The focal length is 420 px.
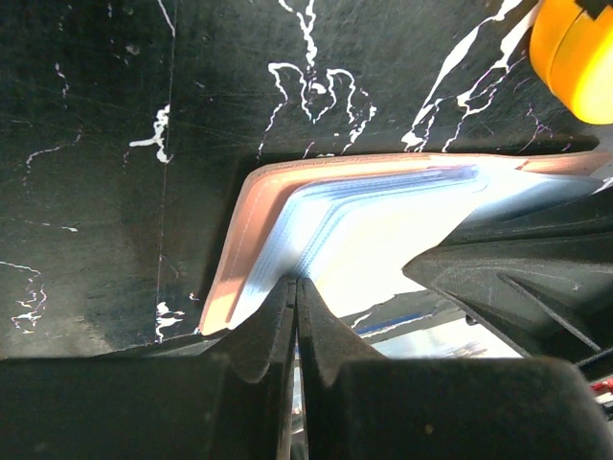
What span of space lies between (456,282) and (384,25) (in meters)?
0.12

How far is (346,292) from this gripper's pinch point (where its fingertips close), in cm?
4.2

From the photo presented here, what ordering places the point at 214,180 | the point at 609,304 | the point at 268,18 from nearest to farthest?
the point at 268,18, the point at 214,180, the point at 609,304

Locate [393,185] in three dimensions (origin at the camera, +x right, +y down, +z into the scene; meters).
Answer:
(0.025, -0.013, 0.122)

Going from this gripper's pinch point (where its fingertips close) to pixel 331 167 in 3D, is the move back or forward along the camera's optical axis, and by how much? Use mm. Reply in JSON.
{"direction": "back", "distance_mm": 39}

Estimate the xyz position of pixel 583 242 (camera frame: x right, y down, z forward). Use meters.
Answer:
(0.101, 0.005, 0.151)

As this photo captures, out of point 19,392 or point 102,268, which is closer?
point 19,392

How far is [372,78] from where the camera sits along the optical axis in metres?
0.09

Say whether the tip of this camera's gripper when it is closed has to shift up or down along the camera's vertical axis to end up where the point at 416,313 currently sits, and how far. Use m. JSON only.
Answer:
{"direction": "down", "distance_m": 0.049}

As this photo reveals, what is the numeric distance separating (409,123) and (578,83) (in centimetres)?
3.8

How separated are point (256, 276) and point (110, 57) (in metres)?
0.09

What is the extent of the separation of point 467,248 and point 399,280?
38 mm

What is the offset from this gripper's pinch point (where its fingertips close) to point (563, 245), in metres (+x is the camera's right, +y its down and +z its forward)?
(0.100, -0.013, 0.004)

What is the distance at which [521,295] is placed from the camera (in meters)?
0.17

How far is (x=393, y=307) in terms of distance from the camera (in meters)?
0.30

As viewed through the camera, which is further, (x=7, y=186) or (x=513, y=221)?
(x=513, y=221)

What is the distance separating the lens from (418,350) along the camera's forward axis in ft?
1.40

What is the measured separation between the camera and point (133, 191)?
96mm

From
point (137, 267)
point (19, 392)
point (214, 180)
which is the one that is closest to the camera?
point (19, 392)

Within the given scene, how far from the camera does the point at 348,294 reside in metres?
0.19

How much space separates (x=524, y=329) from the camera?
0.595 feet

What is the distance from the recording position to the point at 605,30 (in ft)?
0.25

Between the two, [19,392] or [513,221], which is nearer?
[19,392]

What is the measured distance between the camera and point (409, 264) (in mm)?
174

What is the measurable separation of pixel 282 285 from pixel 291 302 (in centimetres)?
1.7

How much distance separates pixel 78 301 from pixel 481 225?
15.3 cm

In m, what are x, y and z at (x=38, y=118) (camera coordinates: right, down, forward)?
(-0.047, -0.019, 0.071)
